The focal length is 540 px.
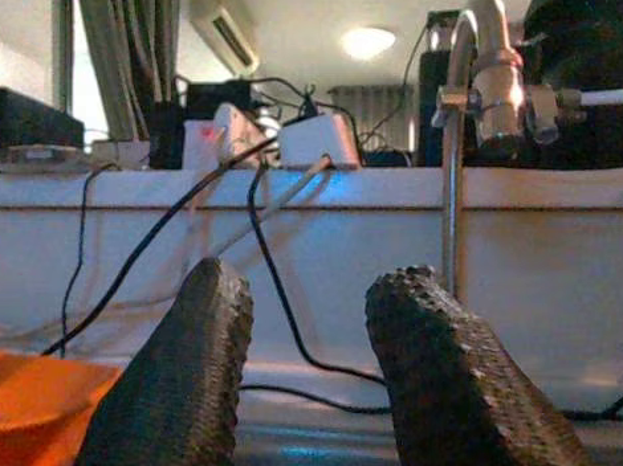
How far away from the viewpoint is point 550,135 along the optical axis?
1.021ft

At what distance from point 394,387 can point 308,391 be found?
0.431 meters

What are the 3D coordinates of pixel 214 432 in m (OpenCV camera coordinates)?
(-0.012, 0.024, 0.063)

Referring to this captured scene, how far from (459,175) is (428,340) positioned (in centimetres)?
39.9

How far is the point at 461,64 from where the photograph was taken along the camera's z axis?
1.351ft

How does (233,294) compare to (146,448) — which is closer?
(146,448)

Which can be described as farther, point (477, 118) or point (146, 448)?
point (477, 118)

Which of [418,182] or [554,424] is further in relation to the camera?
[418,182]

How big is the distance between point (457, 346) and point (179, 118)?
0.574 meters

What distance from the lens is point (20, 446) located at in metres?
0.324

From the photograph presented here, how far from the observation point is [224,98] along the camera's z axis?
1.915ft

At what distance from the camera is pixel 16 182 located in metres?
0.550

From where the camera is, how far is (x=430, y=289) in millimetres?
92

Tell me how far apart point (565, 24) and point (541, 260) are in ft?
0.968

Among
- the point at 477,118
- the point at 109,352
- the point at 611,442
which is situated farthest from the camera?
the point at 109,352

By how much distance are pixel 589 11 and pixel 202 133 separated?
449mm

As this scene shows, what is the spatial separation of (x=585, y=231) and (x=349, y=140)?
223mm

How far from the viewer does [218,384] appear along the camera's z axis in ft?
0.227

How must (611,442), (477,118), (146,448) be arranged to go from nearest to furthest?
(146,448) → (477,118) → (611,442)

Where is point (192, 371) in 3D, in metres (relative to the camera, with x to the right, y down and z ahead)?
(-0.016, 0.018, 0.069)

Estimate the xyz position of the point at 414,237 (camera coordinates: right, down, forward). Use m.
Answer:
(0.094, 0.005, 0.497)

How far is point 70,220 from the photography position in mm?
552

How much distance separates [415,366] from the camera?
0.080 meters
